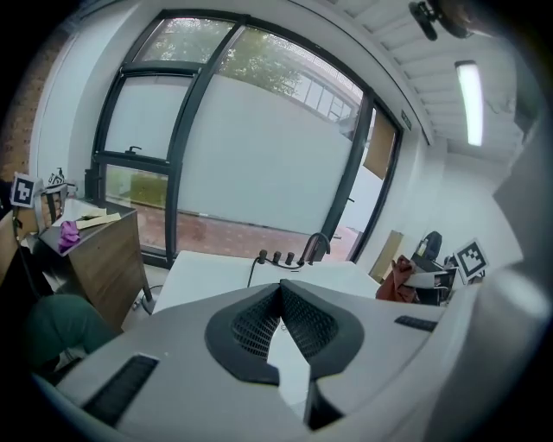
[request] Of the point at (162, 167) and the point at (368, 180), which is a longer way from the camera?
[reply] The point at (368, 180) is the farther one.
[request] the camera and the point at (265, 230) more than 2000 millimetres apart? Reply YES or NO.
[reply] NO.
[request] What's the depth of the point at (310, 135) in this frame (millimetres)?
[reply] Roughly 1089 millimetres from the viewpoint.
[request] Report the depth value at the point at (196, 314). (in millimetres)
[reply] Depth: 55 millimetres.
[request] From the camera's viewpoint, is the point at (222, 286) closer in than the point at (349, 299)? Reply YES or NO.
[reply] NO.
